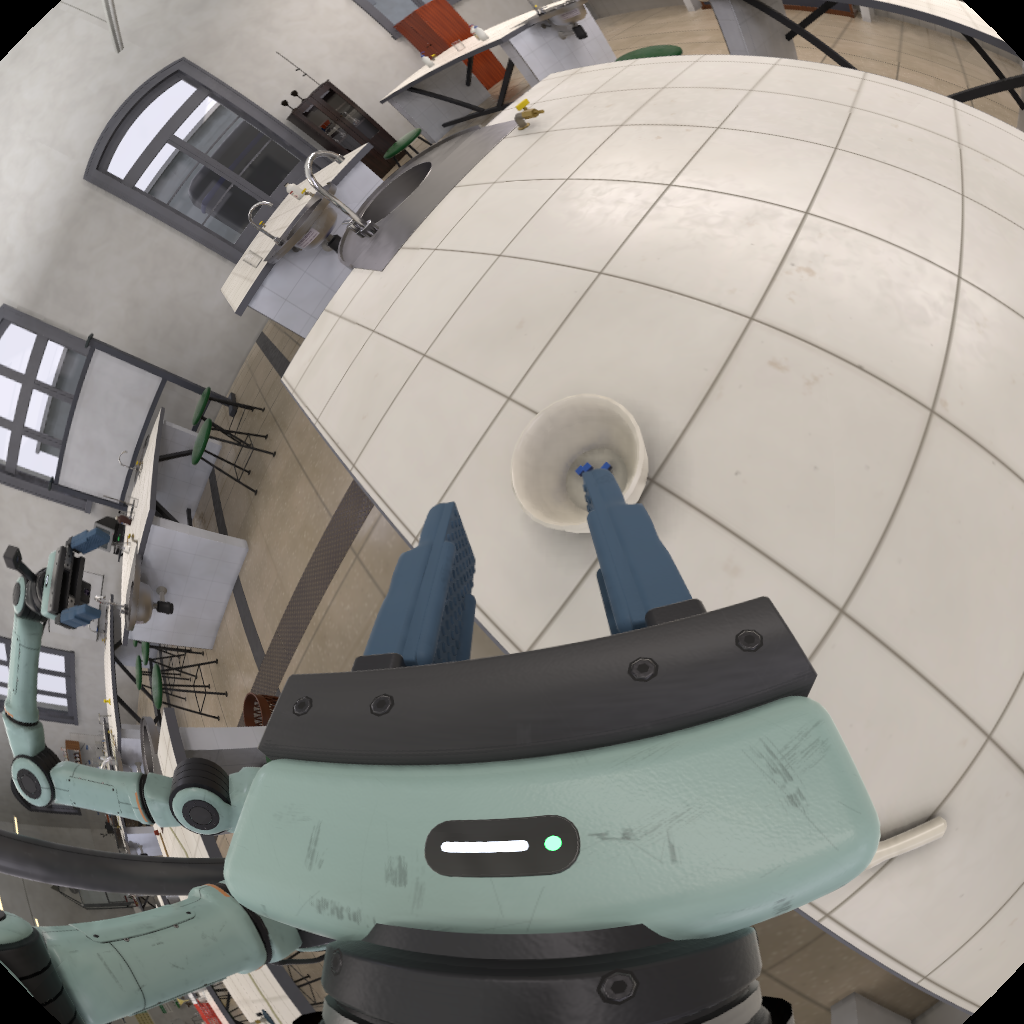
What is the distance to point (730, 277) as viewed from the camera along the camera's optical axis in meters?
0.348

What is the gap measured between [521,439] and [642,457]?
11.3cm

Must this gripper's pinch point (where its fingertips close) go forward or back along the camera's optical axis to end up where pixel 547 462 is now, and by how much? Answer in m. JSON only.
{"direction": "forward", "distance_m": 0.232}

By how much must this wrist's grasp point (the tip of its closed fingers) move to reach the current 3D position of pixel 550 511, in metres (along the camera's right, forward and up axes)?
(0.029, 0.211, 0.003)

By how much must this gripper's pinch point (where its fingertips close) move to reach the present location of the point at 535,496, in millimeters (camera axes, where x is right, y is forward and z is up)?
(16, 215, 16)

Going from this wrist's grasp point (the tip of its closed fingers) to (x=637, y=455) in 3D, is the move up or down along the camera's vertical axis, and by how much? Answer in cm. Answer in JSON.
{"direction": "up", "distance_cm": 4.5}

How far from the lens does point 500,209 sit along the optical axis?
598 mm

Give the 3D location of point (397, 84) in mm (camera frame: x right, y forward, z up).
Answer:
(-1459, 3040, 5449)

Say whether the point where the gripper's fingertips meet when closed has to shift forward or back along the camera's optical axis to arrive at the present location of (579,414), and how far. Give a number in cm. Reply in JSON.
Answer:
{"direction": "forward", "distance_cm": 20.7}

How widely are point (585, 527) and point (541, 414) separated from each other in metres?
0.113

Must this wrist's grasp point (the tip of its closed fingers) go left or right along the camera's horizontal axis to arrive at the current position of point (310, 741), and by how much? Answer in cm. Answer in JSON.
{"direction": "left", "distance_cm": 4.0}

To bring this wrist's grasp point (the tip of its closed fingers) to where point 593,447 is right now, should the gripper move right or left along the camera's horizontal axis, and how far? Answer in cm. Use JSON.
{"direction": "right", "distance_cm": 7.2}

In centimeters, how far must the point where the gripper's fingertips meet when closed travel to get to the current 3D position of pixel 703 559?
22.1

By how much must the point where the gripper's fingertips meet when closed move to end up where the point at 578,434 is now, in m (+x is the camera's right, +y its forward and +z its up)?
(0.057, 0.224, 0.075)

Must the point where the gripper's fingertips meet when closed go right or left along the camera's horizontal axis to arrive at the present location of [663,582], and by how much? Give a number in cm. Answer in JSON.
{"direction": "right", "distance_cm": 2.8}

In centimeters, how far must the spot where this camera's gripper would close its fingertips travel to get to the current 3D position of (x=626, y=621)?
7.8

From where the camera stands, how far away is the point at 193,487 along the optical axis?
3660mm

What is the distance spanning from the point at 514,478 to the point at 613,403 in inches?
4.17

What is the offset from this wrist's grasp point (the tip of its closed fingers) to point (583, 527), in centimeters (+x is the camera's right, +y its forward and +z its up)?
(4.9, 15.7, -0.9)

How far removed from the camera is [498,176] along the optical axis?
64.7cm
